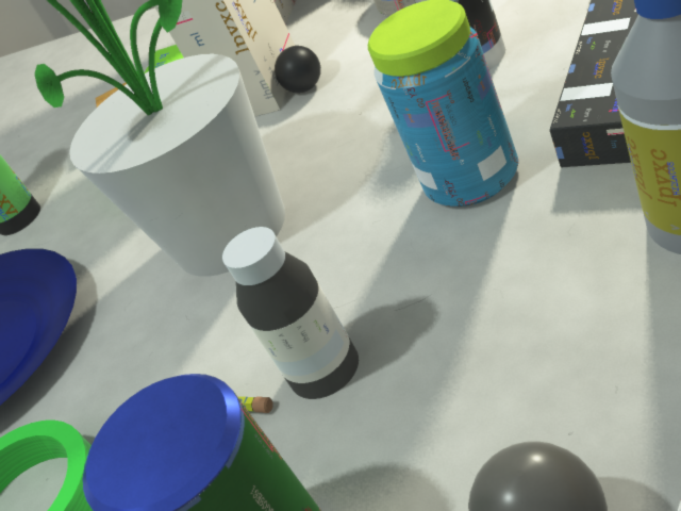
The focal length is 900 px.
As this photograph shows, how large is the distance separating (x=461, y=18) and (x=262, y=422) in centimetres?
25.7

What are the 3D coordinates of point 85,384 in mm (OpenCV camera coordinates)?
(-170, 86, 601)

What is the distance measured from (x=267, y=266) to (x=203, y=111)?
0.506 ft

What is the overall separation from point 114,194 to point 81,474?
0.178 m

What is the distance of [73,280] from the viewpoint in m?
0.665

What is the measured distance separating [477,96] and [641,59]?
0.126 m

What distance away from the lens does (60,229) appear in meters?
0.770

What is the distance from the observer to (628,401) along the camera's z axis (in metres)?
0.430

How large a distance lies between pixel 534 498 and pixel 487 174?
0.256 meters

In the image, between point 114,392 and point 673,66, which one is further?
point 114,392

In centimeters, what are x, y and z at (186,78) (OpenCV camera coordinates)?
(-10.5, -12.1, 61.2)

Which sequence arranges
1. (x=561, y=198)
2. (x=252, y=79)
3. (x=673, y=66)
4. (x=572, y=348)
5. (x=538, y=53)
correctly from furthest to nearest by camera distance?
(x=252, y=79) > (x=538, y=53) > (x=561, y=198) > (x=572, y=348) > (x=673, y=66)

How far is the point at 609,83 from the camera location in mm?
563

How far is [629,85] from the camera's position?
0.428 m

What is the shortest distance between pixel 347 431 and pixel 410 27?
23.7cm

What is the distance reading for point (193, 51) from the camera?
742 millimetres

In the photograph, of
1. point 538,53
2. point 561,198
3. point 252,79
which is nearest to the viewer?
point 561,198

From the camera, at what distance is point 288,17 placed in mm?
903

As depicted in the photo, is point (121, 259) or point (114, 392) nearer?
point (114, 392)

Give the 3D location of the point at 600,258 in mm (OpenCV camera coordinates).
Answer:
(146, 1, 504)

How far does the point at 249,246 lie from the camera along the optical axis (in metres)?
0.465

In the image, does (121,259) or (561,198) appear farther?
(121,259)

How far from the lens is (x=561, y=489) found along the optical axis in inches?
13.85
